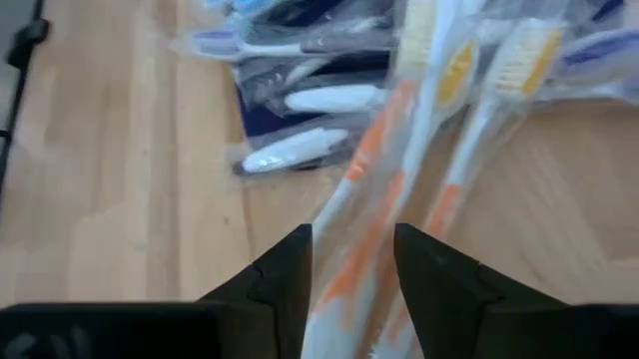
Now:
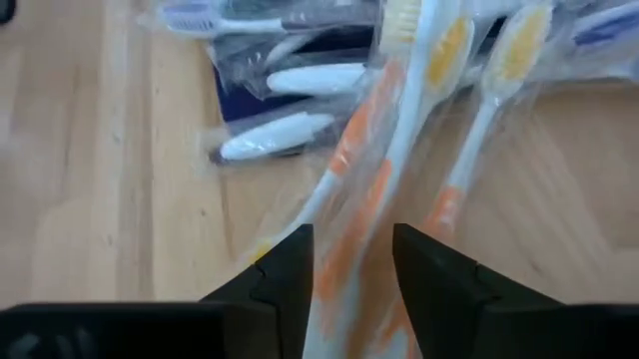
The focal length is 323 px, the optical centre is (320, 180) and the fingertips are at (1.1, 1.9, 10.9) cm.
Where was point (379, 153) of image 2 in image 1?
[394, 162]
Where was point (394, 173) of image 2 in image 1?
[408, 180]
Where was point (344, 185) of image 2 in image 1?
[361, 193]
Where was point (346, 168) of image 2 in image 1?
[363, 176]
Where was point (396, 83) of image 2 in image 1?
[409, 101]
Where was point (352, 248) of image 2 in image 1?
[368, 250]
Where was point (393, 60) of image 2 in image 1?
[407, 81]
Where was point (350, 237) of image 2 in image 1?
[366, 240]
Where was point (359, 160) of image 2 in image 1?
[375, 169]
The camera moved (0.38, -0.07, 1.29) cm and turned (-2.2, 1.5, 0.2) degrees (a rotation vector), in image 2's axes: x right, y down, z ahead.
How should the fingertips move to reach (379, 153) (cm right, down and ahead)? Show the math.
In image 1: (394, 162)
Lens distortion: small
With the camera's turn undone = (394, 162) rotated by (2.2, -1.5, -0.2) degrees = (385, 149)
Shift in x = 385 − 379 = 6 px, too small to triangulate
Depth ≈ 12.2 cm
Right of the camera = (x − centre x) × depth / focal length = (379 − 320) × 12.2 / 323 = 2.2 cm
Down from the camera = (y − centre y) × depth / focal length = (153 − 180) × 12.2 / 323 = -1.0 cm
Offset = (right, down, depth) − fingertips = (2.2, -1.0, 12.2) − (1.1, 1.9, 10.9) = (1.1, -2.9, 1.3) cm
Would closing now pinch that exact spot? no
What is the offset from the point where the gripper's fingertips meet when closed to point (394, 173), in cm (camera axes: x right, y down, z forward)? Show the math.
In image 1: (408, 180)
Lens distortion: small
With the camera's turn undone = (408, 180) rotated by (2.2, -1.5, -0.2) degrees = (399, 167)
Shift in y = 167 − 173 = -6 px, too small to triangulate
Depth ≈ 12.0 cm
Right of the camera = (x − centre x) × depth / focal length = (394 − 320) × 12.0 / 323 = 2.7 cm
Down from the camera = (y − centre y) × depth / focal length = (173 − 180) × 12.0 / 323 = -0.3 cm
Offset = (right, down, depth) − fingertips = (2.7, -0.3, 12.0) − (1.1, 1.9, 10.9) = (1.6, -2.2, 1.1) cm
Would closing now pinch that exact spot? no
